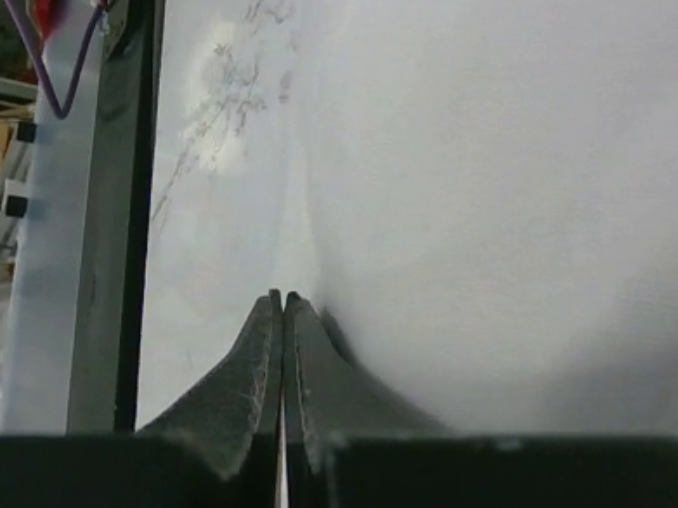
1. How far off is point (x=101, y=170) from whoever took this picture?
The z-distance from the camera to point (x=101, y=170) is 496 millimetres.
2. How far off is point (x=427, y=266) from whoever took this picture?
The z-distance from the camera to point (x=427, y=266) is 160 millimetres.
3. How far off is point (x=451, y=179) from whoever took this picture?
The z-distance from the camera to point (x=451, y=179) is 157 millimetres.
4. How far off is point (x=273, y=449) from whoever took this picture?
The z-distance from the camera to point (x=273, y=449) is 79 millimetres.
5. How far off is point (x=422, y=207) from whoever took this picture?
The z-distance from the camera to point (x=422, y=207) is 164 millimetres.
6. How far off is point (x=340, y=288) from whoever took this picture?
The z-distance from the camera to point (x=340, y=288) is 189 millimetres.
7. Checking: how far is point (x=32, y=373) from my camera right now?
Point (x=32, y=373) has a depth from the camera of 650 millimetres.
8. How far do you reckon point (x=427, y=266) is from point (x=340, y=288)?
Taking depth into account, point (x=427, y=266) and point (x=340, y=288) are 36 millimetres apart.
